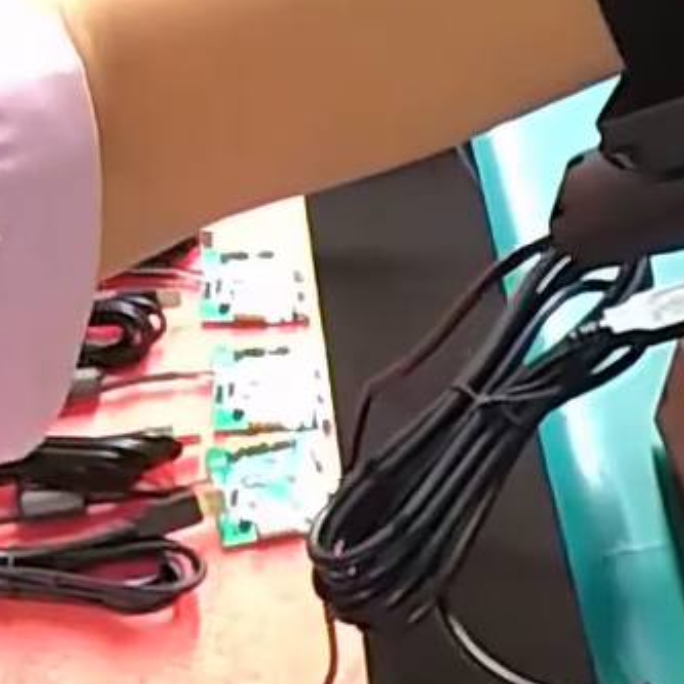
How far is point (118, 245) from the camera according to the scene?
0.299 m

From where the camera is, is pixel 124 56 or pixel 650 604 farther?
pixel 650 604

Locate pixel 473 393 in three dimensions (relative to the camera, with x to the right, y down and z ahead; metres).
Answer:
(0.038, 0.015, 0.354)

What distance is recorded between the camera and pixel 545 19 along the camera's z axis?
236mm

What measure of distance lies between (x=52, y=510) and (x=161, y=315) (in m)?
0.125

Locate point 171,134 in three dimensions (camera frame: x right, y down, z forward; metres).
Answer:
(-0.038, -0.046, 0.269)

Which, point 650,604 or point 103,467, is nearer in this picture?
point 650,604

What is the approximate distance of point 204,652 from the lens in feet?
1.794

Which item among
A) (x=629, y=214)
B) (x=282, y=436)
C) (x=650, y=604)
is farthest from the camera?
(x=282, y=436)

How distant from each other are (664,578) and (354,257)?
45.21 inches

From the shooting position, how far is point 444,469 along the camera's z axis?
34.3 cm

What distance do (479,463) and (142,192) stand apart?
12.5 centimetres

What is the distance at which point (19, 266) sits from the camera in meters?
0.252

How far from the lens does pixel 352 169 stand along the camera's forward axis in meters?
0.282

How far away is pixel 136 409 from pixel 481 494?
1.065 ft

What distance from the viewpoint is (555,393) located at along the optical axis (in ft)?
1.133

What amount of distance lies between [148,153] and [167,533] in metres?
0.322

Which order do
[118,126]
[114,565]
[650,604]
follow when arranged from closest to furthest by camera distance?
[118,126] < [650,604] < [114,565]

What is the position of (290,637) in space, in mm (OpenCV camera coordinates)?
(-23, 133, 553)

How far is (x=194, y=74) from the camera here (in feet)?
0.862

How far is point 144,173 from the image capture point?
277mm

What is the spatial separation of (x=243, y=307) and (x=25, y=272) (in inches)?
16.76

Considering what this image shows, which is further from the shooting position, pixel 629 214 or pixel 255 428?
pixel 255 428
